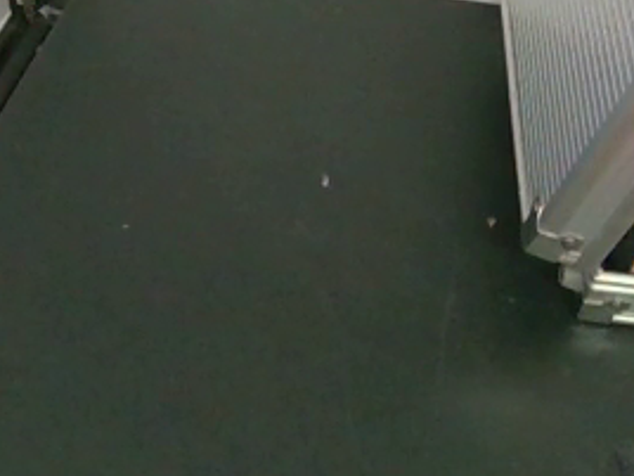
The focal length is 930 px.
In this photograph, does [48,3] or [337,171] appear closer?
[337,171]

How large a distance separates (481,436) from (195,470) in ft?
0.40

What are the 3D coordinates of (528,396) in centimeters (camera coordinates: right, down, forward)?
(8.9, 6.7, 42.3)

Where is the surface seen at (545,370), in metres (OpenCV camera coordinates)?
(0.098, 0.057, 0.432)

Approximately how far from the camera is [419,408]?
0.41 m

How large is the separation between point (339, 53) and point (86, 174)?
0.579 feet

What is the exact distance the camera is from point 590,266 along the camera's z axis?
1.386 ft

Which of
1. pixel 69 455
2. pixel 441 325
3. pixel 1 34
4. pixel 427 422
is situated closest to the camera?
pixel 69 455

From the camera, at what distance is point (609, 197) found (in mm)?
390

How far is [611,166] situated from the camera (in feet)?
1.25

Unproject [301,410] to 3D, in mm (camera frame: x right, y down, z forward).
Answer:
(-8, 73, 406)

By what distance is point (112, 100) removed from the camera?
20.56 inches

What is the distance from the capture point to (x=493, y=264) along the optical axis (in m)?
0.47

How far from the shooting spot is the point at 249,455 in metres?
0.39

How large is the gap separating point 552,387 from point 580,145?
4.26 inches

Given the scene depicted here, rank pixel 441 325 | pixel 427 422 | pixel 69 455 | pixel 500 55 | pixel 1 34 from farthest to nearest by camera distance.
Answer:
pixel 1 34 → pixel 500 55 → pixel 441 325 → pixel 427 422 → pixel 69 455

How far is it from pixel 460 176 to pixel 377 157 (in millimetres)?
44

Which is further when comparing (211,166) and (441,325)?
(211,166)

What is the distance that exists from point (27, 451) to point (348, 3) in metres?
0.35

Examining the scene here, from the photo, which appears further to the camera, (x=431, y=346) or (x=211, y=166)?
(x=211, y=166)

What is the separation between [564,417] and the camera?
418 millimetres

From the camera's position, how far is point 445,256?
47.0 centimetres

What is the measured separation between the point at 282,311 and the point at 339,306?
0.03m
